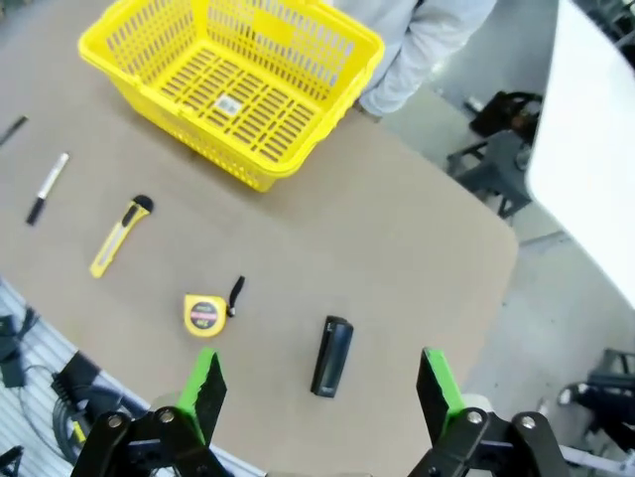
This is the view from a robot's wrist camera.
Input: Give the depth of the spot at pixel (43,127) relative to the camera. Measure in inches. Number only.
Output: 19.3
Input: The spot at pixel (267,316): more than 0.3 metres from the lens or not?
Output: yes
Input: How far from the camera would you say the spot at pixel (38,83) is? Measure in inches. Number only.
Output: 19.6
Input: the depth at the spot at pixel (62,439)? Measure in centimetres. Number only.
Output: 51.2
